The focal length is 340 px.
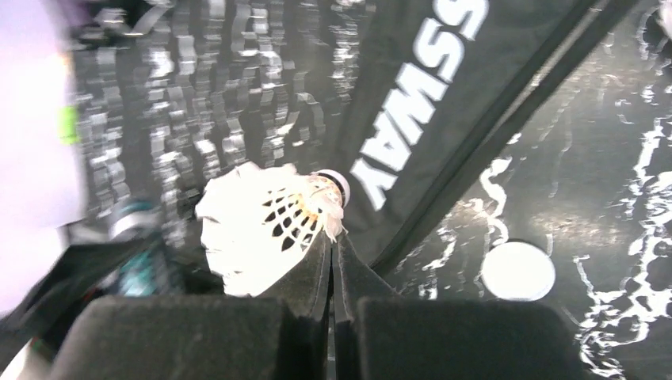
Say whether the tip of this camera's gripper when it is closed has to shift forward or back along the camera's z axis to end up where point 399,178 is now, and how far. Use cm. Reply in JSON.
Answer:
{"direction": "forward", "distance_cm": 23.3}

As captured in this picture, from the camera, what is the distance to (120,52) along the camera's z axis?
1.752 feet

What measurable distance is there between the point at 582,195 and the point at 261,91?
1.227 feet

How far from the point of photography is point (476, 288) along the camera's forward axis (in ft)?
1.24

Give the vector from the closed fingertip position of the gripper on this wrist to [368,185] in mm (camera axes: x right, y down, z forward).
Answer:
(39, -29, 247)

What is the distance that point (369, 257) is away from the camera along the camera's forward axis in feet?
1.33

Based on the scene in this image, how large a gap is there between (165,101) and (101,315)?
55.9cm

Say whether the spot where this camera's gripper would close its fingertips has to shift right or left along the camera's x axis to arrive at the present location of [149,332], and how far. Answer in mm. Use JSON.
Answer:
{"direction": "left", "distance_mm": 16}

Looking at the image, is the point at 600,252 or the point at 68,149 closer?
the point at 600,252

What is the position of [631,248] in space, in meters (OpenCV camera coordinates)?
(0.272, 0.051, 0.311)

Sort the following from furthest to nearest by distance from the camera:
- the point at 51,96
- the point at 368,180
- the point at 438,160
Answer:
1. the point at 51,96
2. the point at 368,180
3. the point at 438,160

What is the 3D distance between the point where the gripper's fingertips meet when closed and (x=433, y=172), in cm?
24.3

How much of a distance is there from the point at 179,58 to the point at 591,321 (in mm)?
596

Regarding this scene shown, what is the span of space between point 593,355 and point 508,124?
25.1 cm

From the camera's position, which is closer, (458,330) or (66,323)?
(458,330)

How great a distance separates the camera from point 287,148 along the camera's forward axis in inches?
17.45

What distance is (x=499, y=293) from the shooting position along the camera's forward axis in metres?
0.36

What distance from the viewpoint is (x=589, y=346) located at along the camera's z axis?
0.34m

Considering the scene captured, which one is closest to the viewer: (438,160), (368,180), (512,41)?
(512,41)

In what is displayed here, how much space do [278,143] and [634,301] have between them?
41.3cm

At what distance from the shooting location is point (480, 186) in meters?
0.35

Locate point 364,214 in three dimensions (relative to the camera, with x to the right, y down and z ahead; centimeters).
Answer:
(3.3, 2.4, 40.5)

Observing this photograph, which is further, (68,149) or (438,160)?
(68,149)

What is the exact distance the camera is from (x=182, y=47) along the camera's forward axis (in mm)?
480

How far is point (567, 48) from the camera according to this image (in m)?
0.30

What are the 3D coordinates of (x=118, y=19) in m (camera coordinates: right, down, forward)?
(-0.309, -0.247, 0.480)

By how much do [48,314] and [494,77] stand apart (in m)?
0.45
